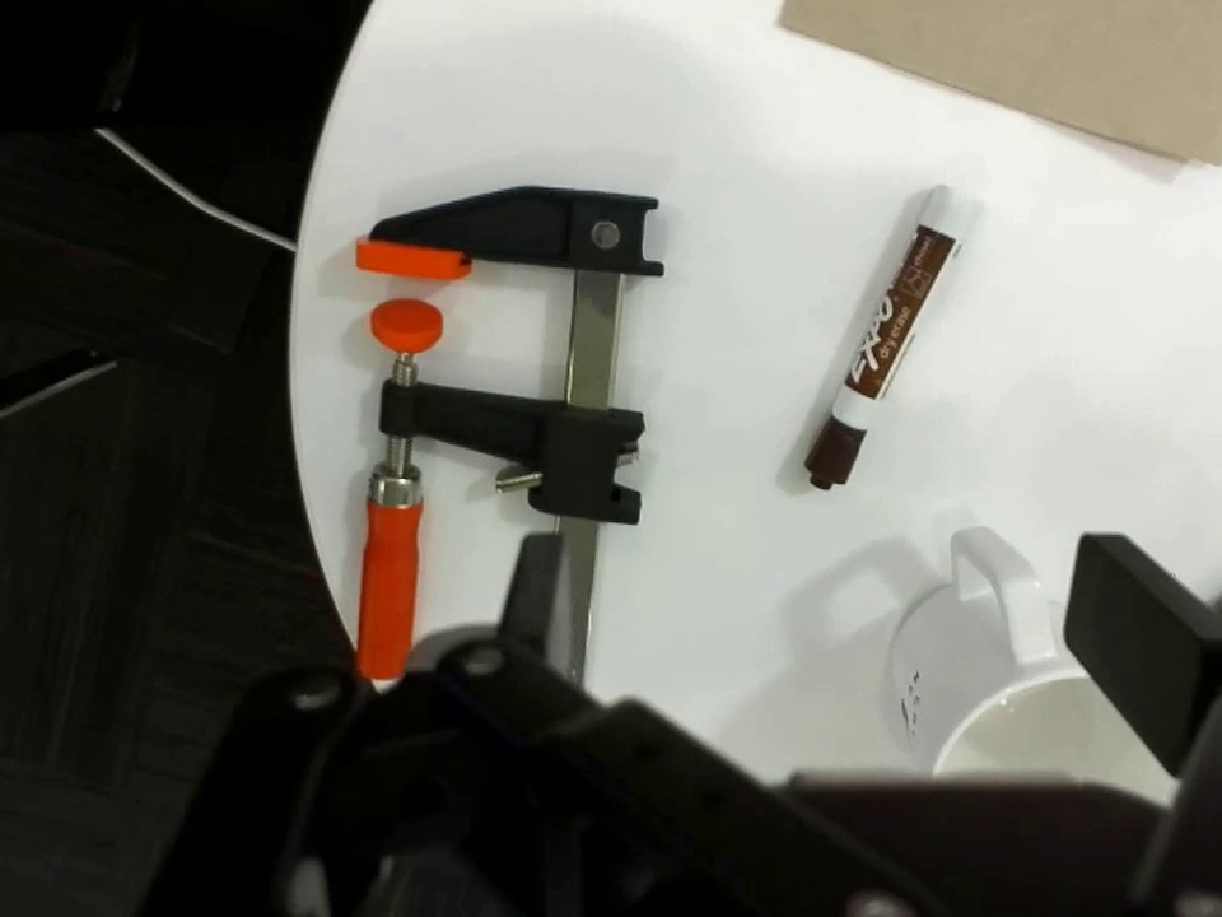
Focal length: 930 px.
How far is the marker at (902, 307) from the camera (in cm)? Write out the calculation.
Actual span ≈ 11.6 cm
Edge pixels: (814, 484), (959, 193)
Span in pixels = √((959 - 814)² + (484 - 193)²) = 325 px
Depth = focal length · actual span / span in pixels = 930 · 11.6 / 325 = 33.2 cm
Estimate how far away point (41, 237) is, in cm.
100.1
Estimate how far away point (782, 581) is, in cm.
39.0
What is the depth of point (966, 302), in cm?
35.4
